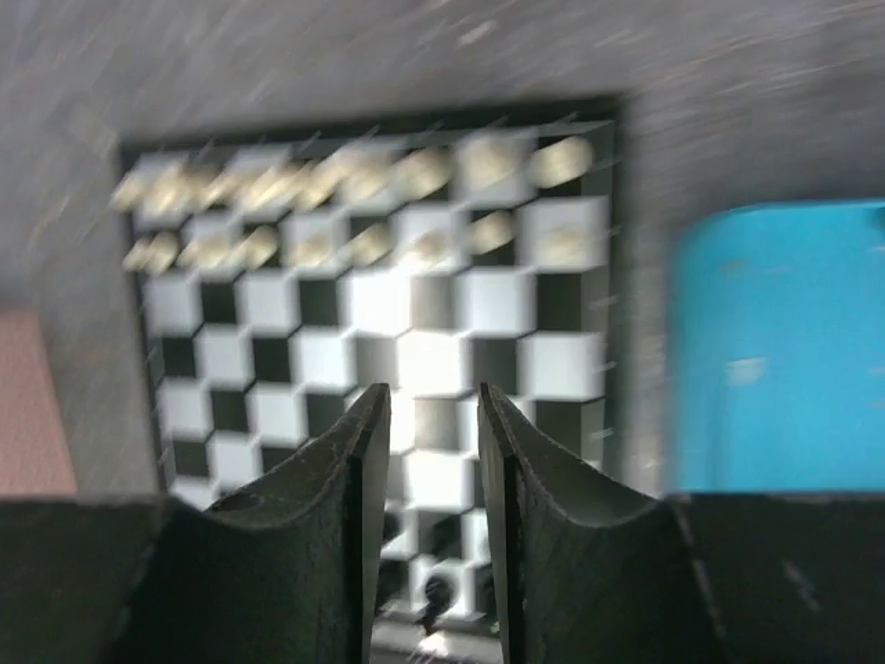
**Question:** Using the camera's axis convention (x right, y down, z forward), give the vector in centimetres that goes from the gripper's fingertips to the black pawn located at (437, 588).
**Answer:** 0.1, 12.2, 14.6

